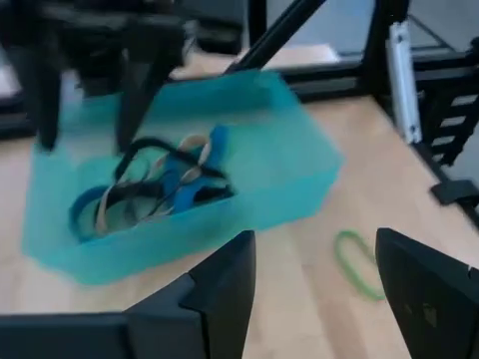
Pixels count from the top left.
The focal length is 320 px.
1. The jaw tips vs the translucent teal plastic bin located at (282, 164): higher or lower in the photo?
lower
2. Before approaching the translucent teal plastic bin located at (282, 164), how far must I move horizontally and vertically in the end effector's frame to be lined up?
left by 0.013 m, then down by 0.052 m
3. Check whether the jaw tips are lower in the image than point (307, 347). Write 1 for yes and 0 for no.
0
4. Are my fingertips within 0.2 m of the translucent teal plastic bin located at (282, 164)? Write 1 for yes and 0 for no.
0
